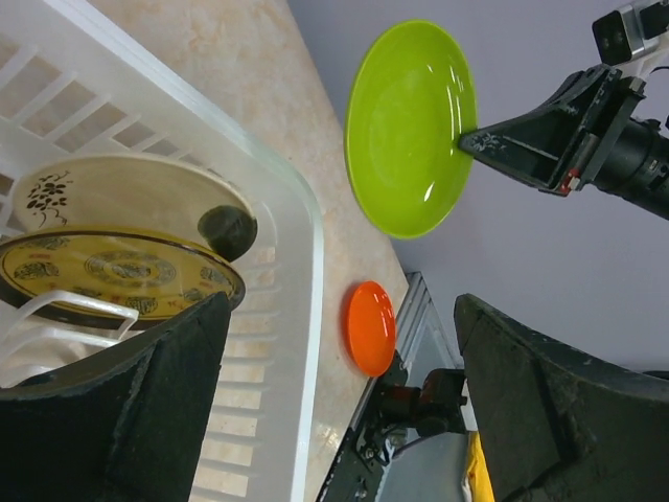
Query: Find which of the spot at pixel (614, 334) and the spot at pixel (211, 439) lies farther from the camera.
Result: spot at pixel (614, 334)
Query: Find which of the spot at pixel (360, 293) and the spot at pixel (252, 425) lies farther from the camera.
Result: spot at pixel (360, 293)
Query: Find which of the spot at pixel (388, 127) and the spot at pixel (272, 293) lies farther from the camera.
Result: spot at pixel (272, 293)
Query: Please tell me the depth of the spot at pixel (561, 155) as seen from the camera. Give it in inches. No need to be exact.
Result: 13
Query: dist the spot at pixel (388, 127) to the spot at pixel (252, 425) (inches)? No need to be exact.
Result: 10
